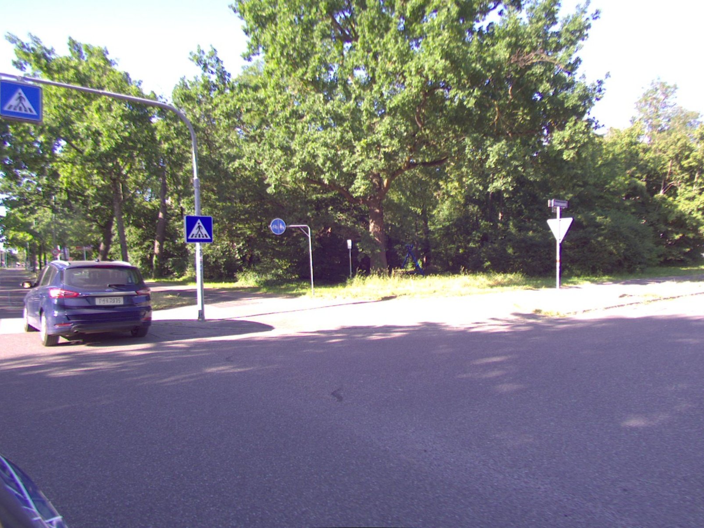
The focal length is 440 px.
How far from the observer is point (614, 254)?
26.9m

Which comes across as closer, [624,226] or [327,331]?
[327,331]

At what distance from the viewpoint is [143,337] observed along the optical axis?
8995 mm

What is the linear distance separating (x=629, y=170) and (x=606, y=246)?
46.8 feet

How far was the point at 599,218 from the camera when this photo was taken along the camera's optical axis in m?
27.5

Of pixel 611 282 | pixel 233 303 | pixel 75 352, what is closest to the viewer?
pixel 75 352

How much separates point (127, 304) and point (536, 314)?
10.3 meters

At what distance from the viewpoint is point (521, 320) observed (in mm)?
11526

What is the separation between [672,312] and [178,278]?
124 feet

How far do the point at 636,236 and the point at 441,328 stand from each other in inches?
936

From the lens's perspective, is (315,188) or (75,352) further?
(315,188)

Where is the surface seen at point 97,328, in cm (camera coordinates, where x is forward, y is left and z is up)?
(764, 435, -107)

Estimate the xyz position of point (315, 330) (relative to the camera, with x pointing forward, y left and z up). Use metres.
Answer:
(10.79, 0.89, -1.59)

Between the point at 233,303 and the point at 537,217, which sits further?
the point at 537,217

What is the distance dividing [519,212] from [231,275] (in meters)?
24.4

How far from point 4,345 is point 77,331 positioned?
8.98 feet

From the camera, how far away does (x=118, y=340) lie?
9.20m

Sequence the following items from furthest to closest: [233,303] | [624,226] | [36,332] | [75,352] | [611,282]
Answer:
[624,226] → [611,282] → [233,303] → [36,332] → [75,352]

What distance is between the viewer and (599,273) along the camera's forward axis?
87.4 feet

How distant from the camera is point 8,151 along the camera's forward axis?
63.2 feet

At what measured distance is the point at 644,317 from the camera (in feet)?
37.8

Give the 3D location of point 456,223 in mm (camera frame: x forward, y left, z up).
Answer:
(39628, -9524, 3611)

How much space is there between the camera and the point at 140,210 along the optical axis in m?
42.5
